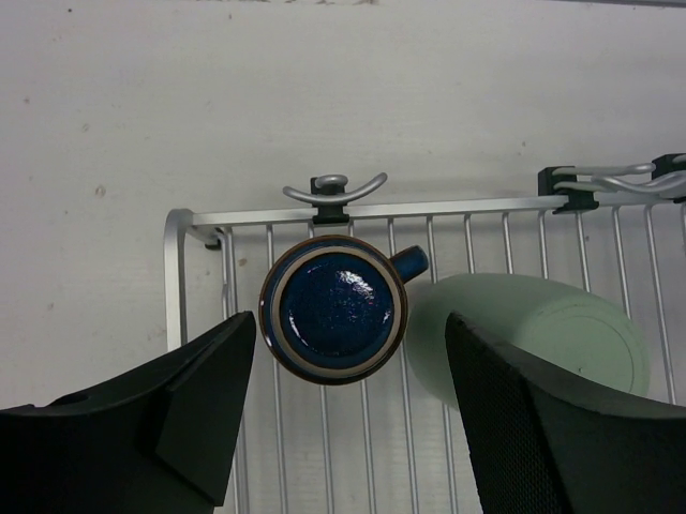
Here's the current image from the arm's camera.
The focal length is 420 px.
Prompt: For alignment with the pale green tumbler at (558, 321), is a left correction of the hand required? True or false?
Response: False.

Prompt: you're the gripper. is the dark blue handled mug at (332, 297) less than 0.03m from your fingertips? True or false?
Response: True.

